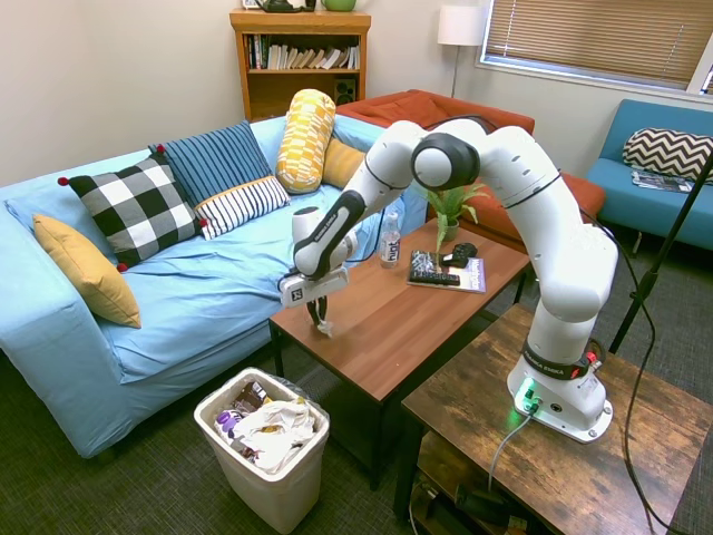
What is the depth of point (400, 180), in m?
0.899
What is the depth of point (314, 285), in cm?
120.3
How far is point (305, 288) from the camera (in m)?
1.189
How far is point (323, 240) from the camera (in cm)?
98.2
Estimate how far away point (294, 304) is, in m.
1.184
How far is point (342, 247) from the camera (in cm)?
105.8
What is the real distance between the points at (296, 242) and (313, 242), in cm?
14.1
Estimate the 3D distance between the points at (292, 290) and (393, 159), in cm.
46.6
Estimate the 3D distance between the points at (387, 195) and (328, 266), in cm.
21.5
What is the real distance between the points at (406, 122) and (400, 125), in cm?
1.6
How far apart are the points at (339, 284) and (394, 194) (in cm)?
39.4
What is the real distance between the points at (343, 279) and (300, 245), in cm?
25.6
